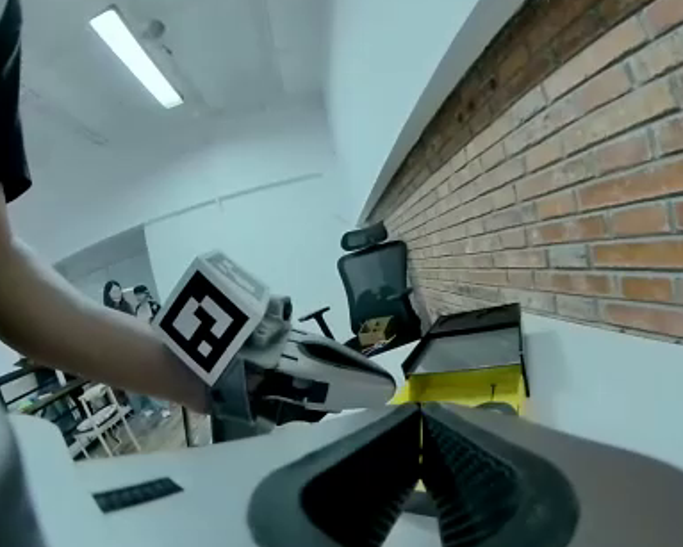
What's the depth of the spot at pixel (293, 189) in this frame?
[A] 5.7 m
[B] 3.0 m
[C] 19.9 m
[D] 10.6 m
Answer: [B] 3.0 m
Range to the spot at pixel (182, 225)?
[A] 3.0 m
[B] 2.1 m
[C] 4.4 m
[D] 6.4 m
Answer: [A] 3.0 m
Find the distance between the spot at pixel (414, 89) and the spot at pixel (182, 225).
[A] 3.1 m
[B] 0.7 m
[C] 1.5 m
Answer: [A] 3.1 m
how far away is the spot at pixel (427, 159) from the spot at pixel (293, 189)
[A] 2.2 m
[B] 1.1 m
Answer: [A] 2.2 m
What's the depth of the spot at pixel (222, 93) in this frame?
[A] 1.8 m
[B] 1.2 m
[C] 2.6 m
Answer: [C] 2.6 m
Looking at this photo, is the spot at pixel (427, 159) farther from the camera than the spot at pixel (651, 212)?
[A] Yes
[B] No
Answer: [A] Yes
In three-dimensional space, how far apart are the spot at pixel (651, 212) and the spot at pixel (222, 93)?
[A] 2.0 m
[B] 6.0 m
[C] 3.5 m
[D] 10.4 m
Answer: [C] 3.5 m
I need to know which of the spot at pixel (423, 296) and the spot at pixel (414, 89) is farther from the camera.
[A] the spot at pixel (423, 296)
[B] the spot at pixel (414, 89)
Answer: [A] the spot at pixel (423, 296)
